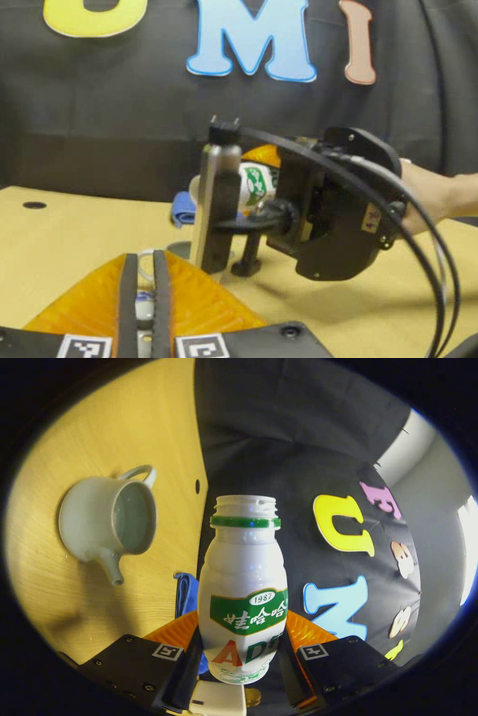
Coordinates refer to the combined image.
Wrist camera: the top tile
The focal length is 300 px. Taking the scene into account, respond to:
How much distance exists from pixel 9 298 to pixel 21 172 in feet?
1.85

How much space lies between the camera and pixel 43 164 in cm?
66.2

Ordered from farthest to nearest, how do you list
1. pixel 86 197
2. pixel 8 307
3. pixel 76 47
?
pixel 86 197
pixel 76 47
pixel 8 307

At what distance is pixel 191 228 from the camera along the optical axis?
61.7 centimetres

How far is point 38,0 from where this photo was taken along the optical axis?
52.7 cm

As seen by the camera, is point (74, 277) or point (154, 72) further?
point (154, 72)

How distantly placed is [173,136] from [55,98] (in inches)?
12.95

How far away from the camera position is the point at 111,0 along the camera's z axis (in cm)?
60.4

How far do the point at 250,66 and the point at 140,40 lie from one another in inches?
11.89

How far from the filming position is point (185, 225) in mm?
626

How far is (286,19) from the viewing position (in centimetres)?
74.4

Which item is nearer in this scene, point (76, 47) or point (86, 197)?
point (76, 47)

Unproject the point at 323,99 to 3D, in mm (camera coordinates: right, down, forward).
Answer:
(262, -243, 820)

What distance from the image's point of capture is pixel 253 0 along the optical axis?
0.71 m

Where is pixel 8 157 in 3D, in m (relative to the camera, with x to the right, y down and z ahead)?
(-0.617, -0.044, 0.623)

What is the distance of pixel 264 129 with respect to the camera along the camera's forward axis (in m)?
0.78

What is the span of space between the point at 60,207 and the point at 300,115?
684mm
